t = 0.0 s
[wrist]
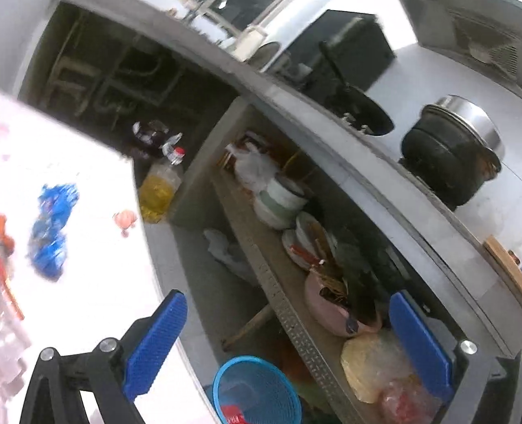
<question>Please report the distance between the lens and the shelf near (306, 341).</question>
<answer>approximately 53.8 cm</answer>
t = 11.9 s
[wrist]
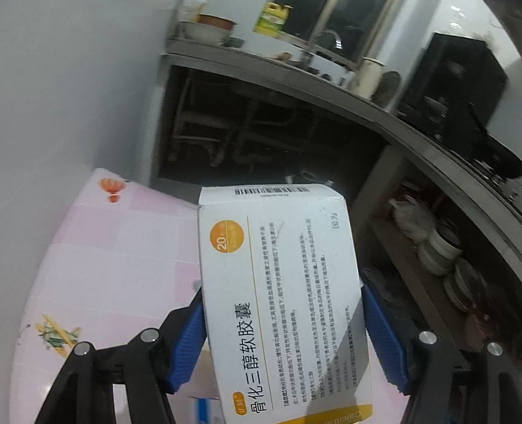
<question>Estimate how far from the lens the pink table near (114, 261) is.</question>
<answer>approximately 32.3 cm</answer>
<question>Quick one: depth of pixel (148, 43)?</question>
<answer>approximately 53.8 cm</answer>
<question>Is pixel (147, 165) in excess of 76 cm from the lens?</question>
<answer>yes</answer>
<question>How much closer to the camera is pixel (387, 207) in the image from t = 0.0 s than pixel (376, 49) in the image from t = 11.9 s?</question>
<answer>85.8 cm</answer>
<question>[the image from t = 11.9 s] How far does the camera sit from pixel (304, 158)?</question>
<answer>approximately 140.0 cm</answer>
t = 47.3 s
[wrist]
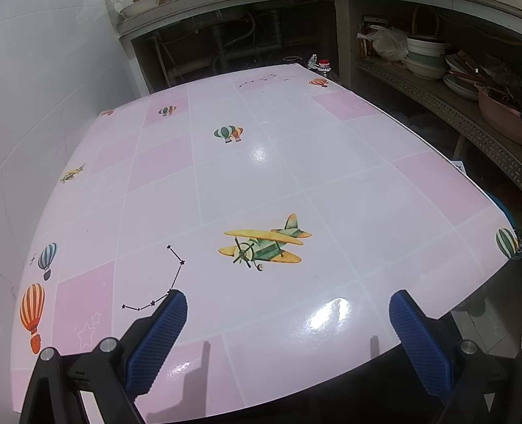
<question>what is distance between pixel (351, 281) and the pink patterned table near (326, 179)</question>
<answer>approximately 10.7 cm</answer>
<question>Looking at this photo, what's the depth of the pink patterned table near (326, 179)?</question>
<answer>approximately 23.2 cm</answer>
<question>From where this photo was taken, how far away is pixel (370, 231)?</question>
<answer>approximately 18.3 cm</answer>
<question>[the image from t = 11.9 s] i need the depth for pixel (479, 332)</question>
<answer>approximately 46.9 cm</answer>
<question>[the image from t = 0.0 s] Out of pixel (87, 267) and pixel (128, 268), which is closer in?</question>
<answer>pixel (87, 267)</answer>
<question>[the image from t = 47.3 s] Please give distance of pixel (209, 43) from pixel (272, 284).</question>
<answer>approximately 156.4 cm</answer>
